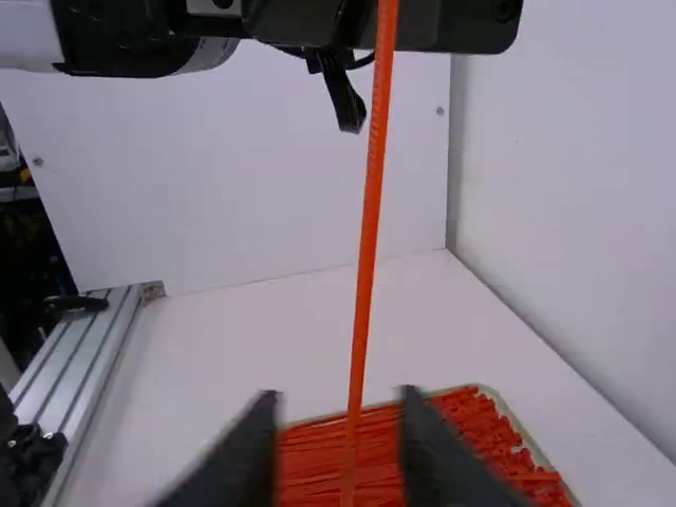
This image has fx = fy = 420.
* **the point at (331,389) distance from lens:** 22.9 inches
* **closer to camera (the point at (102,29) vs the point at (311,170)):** the point at (102,29)
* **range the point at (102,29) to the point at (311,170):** 25.0 inches
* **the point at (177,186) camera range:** 29.9 inches
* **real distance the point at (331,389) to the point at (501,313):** 13.1 inches
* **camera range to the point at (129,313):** 29.3 inches
